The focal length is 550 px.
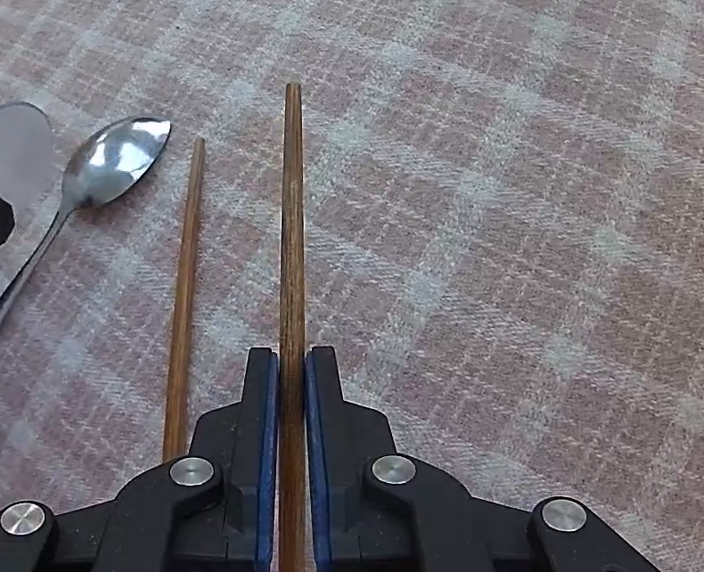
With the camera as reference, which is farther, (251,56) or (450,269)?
(251,56)

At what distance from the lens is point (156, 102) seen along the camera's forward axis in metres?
0.203

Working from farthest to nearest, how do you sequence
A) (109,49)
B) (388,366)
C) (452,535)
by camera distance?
(109,49) > (388,366) > (452,535)

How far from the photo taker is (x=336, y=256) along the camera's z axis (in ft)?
0.570

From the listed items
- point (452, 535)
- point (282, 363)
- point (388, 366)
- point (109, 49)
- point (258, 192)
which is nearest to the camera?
point (452, 535)

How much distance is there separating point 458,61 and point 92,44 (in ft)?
0.555

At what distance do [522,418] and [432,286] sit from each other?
0.159 ft

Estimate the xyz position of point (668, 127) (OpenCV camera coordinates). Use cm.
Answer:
(11.4, -5.2, 16.6)

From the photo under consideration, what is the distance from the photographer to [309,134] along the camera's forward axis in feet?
0.615

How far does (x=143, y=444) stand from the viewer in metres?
0.166

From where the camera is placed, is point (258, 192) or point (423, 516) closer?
point (423, 516)

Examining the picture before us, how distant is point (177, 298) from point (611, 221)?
0.472ft

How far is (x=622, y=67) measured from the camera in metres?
0.175

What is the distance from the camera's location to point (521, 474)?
148mm

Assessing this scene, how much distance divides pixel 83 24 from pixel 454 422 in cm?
24.4

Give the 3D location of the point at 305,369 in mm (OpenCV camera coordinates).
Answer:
(-10, 18, 116)

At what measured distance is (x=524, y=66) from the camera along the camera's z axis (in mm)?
181

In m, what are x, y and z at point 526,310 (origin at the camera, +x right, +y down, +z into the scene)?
(0.053, 0.008, 0.160)

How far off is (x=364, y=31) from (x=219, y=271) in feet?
0.351

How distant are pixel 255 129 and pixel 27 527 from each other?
0.159m

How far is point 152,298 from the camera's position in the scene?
0.180 m

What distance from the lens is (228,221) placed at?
183 mm

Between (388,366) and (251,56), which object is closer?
(388,366)
